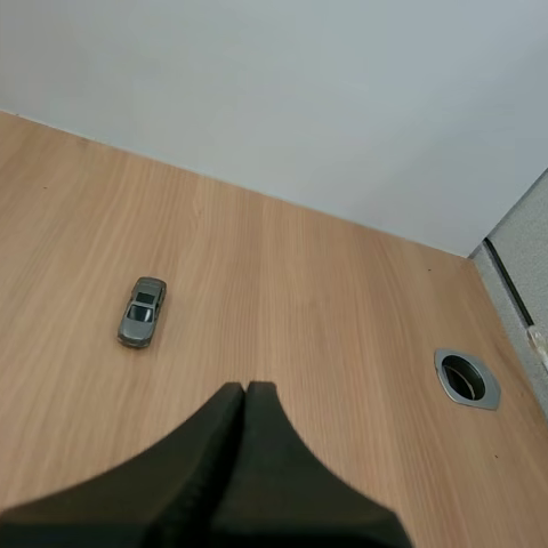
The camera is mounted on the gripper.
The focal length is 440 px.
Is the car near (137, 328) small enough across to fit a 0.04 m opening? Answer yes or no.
yes
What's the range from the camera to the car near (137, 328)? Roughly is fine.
35 cm
